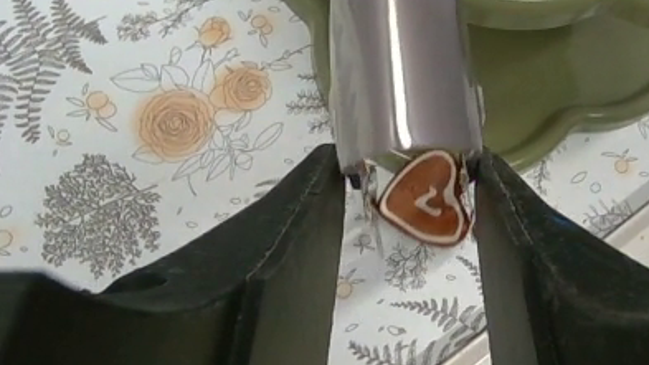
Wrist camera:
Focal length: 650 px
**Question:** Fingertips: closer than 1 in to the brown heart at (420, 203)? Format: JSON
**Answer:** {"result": true}

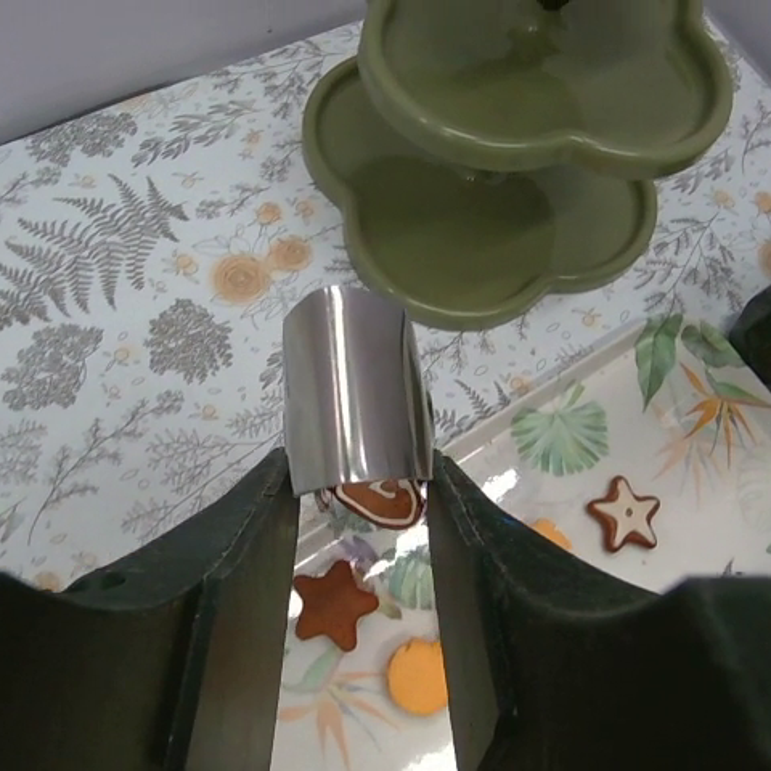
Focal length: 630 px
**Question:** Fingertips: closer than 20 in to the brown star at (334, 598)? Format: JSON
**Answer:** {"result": true}

